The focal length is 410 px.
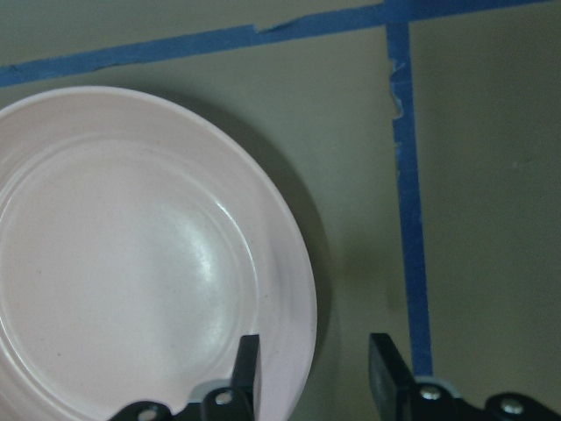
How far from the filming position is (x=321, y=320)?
0.671ft

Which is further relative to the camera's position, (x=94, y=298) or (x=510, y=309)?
(x=94, y=298)

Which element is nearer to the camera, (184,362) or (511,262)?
(511,262)

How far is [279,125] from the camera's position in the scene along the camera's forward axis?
0.193 m

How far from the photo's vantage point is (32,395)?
22.6cm

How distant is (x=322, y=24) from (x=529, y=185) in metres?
0.119

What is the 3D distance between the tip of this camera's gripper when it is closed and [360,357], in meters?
0.054

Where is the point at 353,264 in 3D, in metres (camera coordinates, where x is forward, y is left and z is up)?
(0.199, -0.035, -0.025)

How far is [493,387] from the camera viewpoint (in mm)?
199

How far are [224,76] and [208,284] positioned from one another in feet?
0.335

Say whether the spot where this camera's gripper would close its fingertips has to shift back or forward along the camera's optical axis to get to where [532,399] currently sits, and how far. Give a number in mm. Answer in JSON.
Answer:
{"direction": "back", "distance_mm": 57}

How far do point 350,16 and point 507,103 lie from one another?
0.080 m

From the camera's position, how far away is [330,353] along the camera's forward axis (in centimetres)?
20.6

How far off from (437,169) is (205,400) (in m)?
0.140

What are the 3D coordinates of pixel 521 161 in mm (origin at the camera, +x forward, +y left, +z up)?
(183, -107, 23)

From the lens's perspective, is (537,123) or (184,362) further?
(184,362)

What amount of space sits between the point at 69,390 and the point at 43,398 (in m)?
0.016

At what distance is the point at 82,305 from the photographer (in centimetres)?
21.8

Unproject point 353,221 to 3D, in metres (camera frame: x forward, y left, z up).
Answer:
(0.195, -0.034, -0.004)

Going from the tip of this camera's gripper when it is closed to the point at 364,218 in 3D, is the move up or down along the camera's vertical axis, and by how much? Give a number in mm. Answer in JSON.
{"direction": "up", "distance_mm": 54}

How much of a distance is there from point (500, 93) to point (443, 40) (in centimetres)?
3.4

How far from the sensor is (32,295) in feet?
0.724

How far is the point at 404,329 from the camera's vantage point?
7.88 inches

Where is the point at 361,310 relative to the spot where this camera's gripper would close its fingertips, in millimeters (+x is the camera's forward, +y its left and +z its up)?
(41, -27, 9)

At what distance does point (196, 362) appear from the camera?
214 mm
